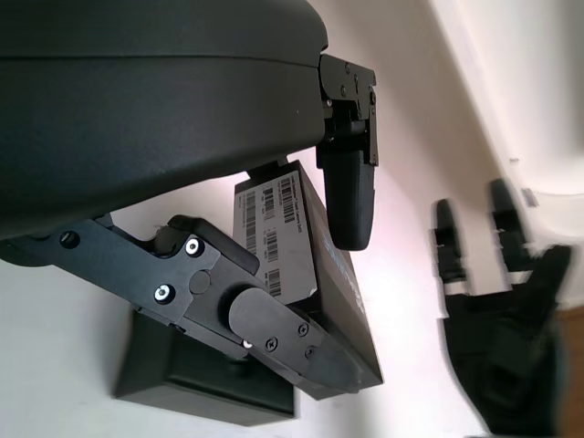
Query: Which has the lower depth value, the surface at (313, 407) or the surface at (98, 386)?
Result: the surface at (98, 386)
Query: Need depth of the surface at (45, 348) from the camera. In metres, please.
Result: 0.151 m
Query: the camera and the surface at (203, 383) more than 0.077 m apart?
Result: yes
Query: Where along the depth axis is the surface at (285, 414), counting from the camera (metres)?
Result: 0.194 m
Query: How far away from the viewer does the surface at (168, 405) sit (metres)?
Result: 0.174 m
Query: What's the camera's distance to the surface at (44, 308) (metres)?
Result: 0.157 m
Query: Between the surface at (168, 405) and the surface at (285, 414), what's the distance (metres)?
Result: 0.062 m
